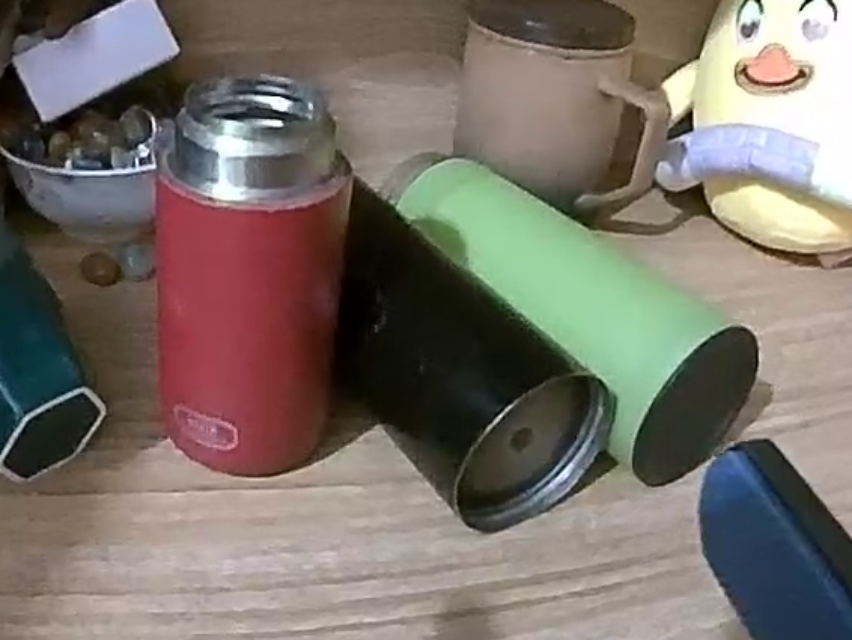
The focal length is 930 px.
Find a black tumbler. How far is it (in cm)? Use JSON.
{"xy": [503, 425], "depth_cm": 28.0}
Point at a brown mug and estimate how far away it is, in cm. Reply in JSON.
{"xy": [544, 92], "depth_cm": 45.1}
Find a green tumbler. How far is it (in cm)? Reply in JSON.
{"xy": [678, 371], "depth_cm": 28.9}
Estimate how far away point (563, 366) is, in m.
0.280
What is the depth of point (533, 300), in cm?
34.1
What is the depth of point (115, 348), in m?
0.379
